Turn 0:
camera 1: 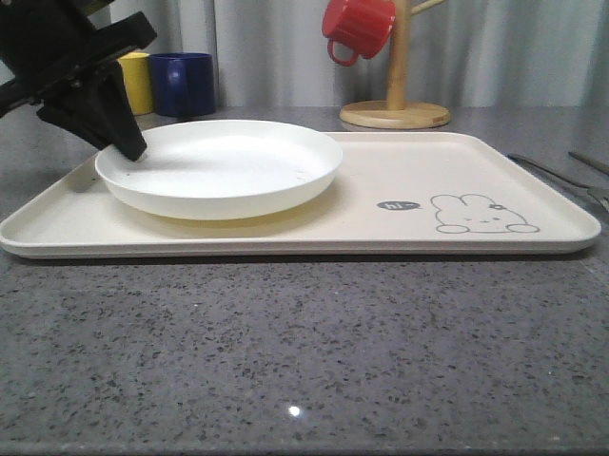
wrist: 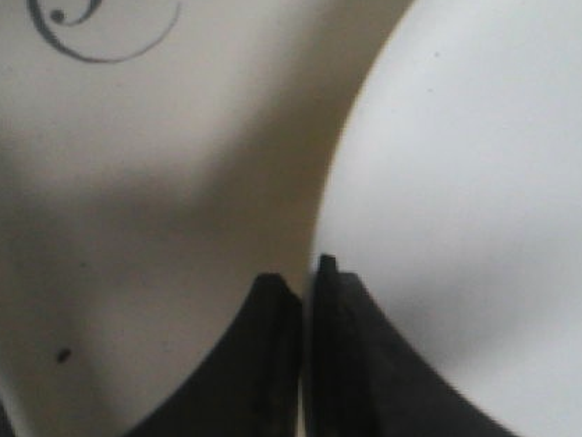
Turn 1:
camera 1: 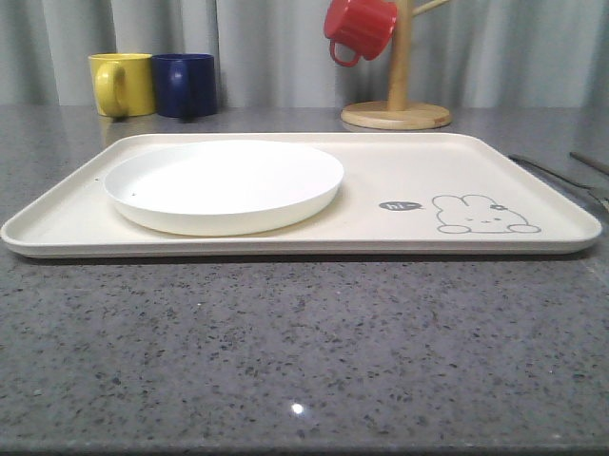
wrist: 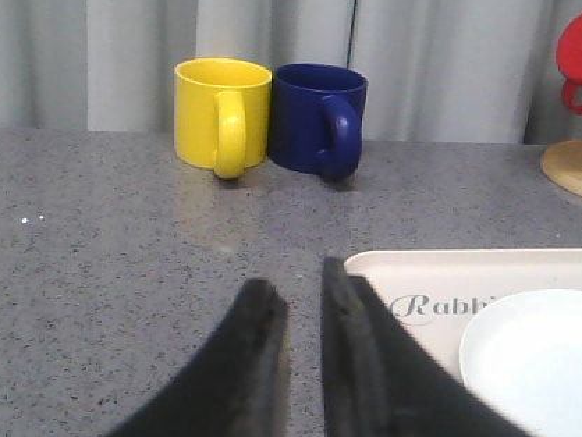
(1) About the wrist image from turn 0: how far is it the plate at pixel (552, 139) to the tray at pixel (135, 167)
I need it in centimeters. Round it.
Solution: About 10 cm.
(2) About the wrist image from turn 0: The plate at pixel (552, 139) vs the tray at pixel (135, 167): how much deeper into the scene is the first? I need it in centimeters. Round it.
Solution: About 3 cm.
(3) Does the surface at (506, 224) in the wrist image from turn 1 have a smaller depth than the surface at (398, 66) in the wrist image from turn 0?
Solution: No.
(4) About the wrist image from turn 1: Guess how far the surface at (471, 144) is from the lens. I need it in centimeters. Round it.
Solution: About 73 cm.
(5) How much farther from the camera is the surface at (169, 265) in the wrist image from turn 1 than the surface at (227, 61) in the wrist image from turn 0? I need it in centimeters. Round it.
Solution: 33 cm.
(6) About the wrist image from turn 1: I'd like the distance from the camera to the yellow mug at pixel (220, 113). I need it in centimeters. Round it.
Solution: About 56 cm.
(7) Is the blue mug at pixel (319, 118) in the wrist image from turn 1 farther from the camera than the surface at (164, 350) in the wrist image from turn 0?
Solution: Yes.
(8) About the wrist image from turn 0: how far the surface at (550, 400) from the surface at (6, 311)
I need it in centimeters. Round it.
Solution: About 13 cm.
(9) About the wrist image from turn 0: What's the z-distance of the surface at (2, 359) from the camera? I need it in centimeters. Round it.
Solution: About 13 cm.
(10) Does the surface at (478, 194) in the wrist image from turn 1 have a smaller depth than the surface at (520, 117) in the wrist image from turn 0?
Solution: No.
